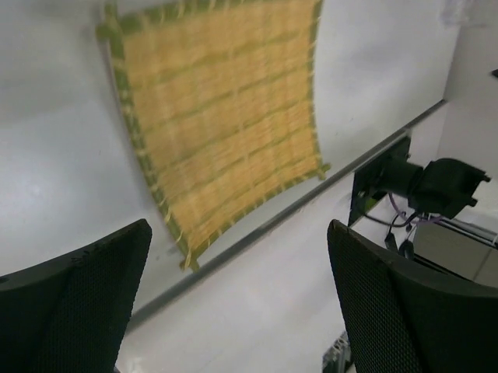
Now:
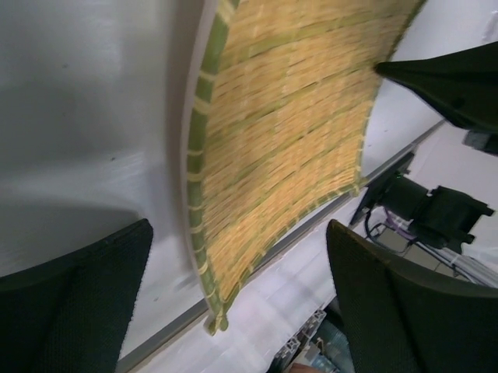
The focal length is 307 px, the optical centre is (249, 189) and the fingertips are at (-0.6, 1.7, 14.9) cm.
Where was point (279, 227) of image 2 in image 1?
[246, 203]
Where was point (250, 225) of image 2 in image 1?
[209, 196]
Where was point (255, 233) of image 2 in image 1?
[218, 204]
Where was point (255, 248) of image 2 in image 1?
[223, 216]
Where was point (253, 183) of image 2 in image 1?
[199, 163]
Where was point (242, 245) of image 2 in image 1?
[206, 211]
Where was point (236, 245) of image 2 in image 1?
[200, 210]
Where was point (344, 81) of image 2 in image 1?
[266, 87]
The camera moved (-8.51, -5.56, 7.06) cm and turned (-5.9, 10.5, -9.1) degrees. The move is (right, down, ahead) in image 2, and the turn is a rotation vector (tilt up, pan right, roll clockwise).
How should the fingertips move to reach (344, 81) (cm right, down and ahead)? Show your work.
Same point in image 1: (266, 87)
Lens distortion: small
Without the rotation = (266, 87) rotated by (5.9, -10.5, 9.1) degrees = (229, 50)
Parallax in x = 229 - 344 = -115 px
Pixels from centre = 229 - 249 = -20 px
Depth = (focal length × move right - pixels from centre × move ahead) / parallax = (307 × (-8.51) - (-20) × 7.06) / (-115) = (-2612.57 - (-141.2)) / (-115) = -2471.37 / (-115) = 21.5 cm
Right of the camera = (x - centre x) × depth / focal length = (344 - 249) × 21.5 / 307 = 6.7 cm
Down from the camera = (y - centre y) × depth / focal length = (81 - 189) × 21.5 / 307 = -7.6 cm
Offset = (right, down, depth) - fingertips = (6.7, -7.6, 21.5) - (-0.6, 1.7, 14.9) = (7.3, -9.3, 6.6) cm
Would the fingertips close on that exact spot? no
